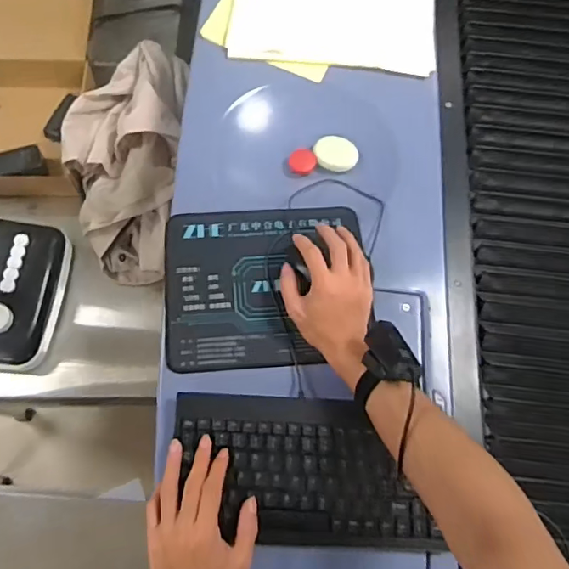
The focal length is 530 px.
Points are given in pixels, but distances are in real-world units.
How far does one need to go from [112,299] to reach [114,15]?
86.0 centimetres

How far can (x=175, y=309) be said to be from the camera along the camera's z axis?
0.650 metres

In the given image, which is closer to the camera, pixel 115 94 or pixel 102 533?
pixel 102 533

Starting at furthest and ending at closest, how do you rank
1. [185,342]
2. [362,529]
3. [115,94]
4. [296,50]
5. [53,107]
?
1. [53,107]
2. [115,94]
3. [296,50]
4. [185,342]
5. [362,529]

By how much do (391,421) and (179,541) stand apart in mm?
237

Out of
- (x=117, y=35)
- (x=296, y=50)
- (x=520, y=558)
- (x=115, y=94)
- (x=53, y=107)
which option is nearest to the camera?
(x=520, y=558)

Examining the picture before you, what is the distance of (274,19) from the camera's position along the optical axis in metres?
0.805

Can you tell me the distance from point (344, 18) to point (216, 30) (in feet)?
0.672

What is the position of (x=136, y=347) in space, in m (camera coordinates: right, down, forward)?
(-0.280, 0.119, 0.988)

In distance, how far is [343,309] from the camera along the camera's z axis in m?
0.603

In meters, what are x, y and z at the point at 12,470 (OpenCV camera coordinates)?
(-0.726, 0.496, 1.387)

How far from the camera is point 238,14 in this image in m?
0.803

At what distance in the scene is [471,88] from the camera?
811 millimetres

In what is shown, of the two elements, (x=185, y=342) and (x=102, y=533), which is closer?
(x=185, y=342)

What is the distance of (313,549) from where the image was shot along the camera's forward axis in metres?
0.572

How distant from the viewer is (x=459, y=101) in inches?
31.14

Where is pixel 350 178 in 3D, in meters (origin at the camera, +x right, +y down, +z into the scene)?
(0.091, -0.149, 0.747)

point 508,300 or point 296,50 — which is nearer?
point 508,300

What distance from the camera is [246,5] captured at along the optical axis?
80.8 centimetres

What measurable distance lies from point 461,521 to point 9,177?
0.919 meters

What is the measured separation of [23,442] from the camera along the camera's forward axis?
1407 millimetres

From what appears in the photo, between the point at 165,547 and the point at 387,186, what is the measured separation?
51.1 centimetres

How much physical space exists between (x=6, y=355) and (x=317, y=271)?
0.572 meters
